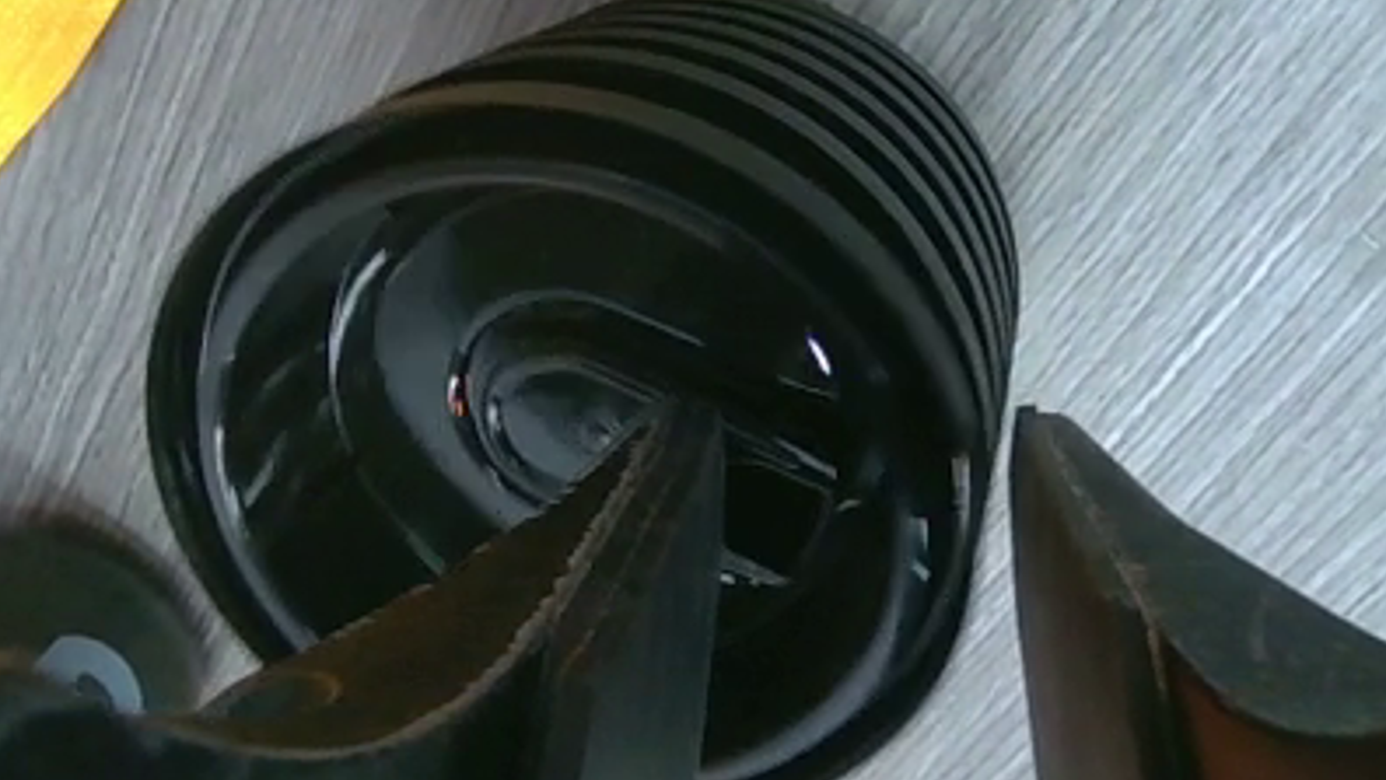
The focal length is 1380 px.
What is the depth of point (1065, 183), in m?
0.217
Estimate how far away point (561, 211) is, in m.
0.144
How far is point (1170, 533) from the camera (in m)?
0.103
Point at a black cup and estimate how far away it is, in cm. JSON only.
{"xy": [715, 197], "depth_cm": 13.3}
